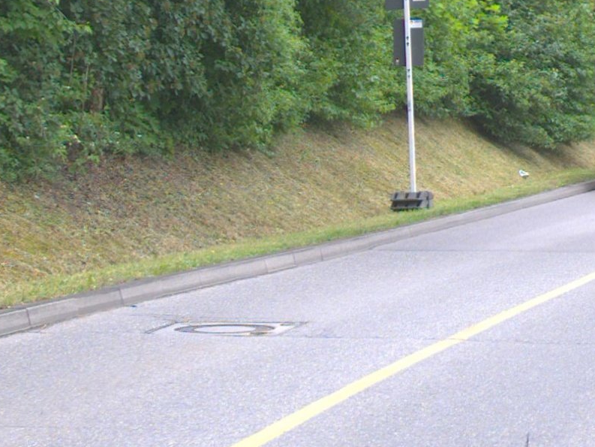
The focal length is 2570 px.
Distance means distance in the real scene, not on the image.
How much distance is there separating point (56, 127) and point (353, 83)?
13130mm

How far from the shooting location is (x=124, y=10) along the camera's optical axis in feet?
84.9

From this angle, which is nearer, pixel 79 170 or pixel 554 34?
pixel 79 170

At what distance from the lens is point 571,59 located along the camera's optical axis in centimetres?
4957

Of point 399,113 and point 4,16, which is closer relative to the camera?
point 4,16

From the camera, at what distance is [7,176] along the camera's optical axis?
24388 millimetres

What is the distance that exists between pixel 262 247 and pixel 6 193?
2485 mm

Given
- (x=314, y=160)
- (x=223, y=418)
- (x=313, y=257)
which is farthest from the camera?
(x=314, y=160)

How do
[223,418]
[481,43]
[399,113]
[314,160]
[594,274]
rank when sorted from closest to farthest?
[223,418] < [594,274] < [314,160] < [399,113] < [481,43]

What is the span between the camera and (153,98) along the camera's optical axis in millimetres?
28626

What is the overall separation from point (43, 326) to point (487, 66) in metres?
26.9

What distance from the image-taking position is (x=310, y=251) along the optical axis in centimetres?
2463

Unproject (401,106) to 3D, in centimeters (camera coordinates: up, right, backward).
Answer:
(190, 169, -4181)

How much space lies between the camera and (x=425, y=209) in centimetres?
3240

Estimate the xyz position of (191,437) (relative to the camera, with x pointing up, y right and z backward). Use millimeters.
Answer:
(-995, -496, -12077)

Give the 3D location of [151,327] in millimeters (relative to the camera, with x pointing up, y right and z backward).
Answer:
(-728, -1021, -18128)

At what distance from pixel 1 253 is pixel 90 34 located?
14.0ft

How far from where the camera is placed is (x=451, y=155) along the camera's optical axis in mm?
41162

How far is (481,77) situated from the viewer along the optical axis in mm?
44602

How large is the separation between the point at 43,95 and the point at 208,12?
3.93m

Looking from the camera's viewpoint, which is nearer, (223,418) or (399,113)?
(223,418)

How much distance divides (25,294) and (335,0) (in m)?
18.6

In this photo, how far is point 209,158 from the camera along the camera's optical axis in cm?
3063
